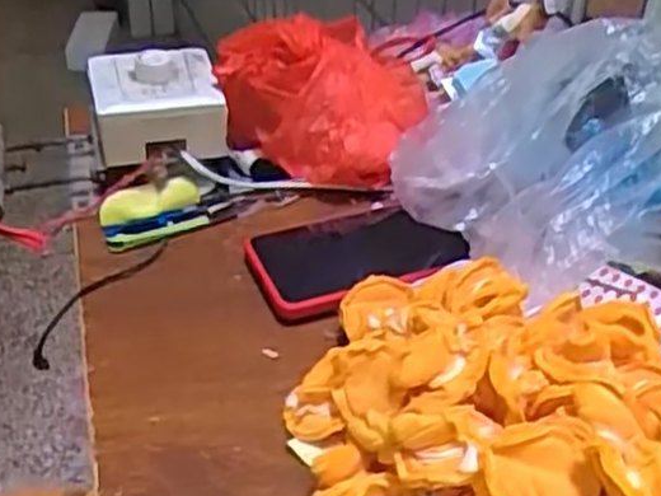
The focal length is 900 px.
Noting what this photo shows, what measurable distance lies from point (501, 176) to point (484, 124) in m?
0.042

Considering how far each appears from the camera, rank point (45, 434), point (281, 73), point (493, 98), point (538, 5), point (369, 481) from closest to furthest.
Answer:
point (369, 481) → point (493, 98) → point (281, 73) → point (538, 5) → point (45, 434)

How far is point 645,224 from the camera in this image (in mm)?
529

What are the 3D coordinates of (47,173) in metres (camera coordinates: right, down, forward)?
(-0.206, -0.054, 0.652)

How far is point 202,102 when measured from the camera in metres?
0.620

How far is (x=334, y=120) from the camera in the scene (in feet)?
2.058

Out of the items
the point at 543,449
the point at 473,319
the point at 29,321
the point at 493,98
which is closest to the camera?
the point at 543,449

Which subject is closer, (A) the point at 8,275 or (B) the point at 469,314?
(B) the point at 469,314

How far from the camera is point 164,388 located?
1.674 ft

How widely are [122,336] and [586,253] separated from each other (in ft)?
0.906

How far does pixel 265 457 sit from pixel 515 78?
0.252 metres

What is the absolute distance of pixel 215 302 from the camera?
56.3 cm

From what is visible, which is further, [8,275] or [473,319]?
[8,275]

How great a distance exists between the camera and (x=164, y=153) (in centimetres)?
62.0

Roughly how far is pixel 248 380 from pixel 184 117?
0.200 metres

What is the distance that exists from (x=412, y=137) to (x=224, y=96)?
16.6 cm

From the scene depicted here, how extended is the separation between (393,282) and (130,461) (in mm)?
180

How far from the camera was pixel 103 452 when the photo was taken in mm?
475

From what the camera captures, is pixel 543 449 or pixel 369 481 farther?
pixel 369 481

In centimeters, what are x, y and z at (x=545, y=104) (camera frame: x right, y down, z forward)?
(12.9, -8.6, 53.9)

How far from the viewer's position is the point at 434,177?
51.5 centimetres

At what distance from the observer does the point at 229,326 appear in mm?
547

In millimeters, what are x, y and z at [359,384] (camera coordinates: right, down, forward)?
(14, 69, 457)
